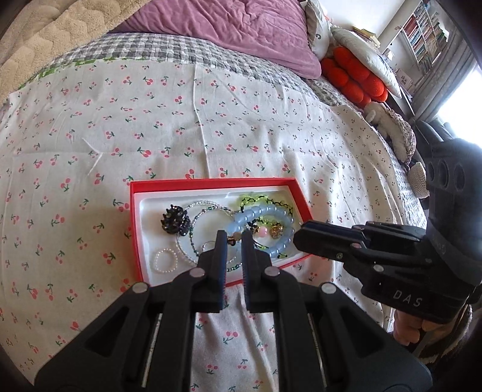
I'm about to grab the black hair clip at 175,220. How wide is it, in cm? About 2.4 cm.
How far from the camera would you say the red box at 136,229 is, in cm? About 12.7 cm.
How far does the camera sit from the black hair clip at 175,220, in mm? About 139 mm.
